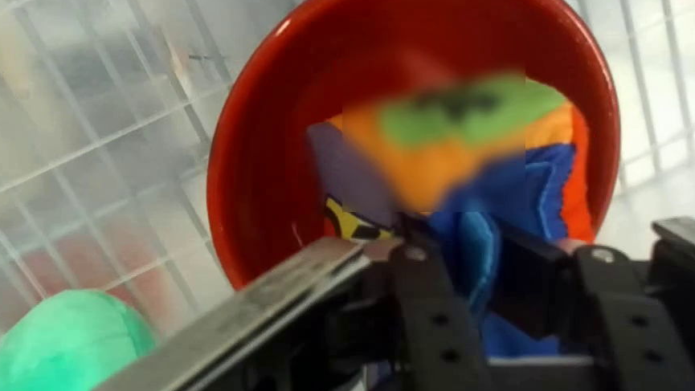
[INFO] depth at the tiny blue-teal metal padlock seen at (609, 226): no tiny blue-teal metal padlock in this image
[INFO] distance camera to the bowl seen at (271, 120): 23.5 centimeters
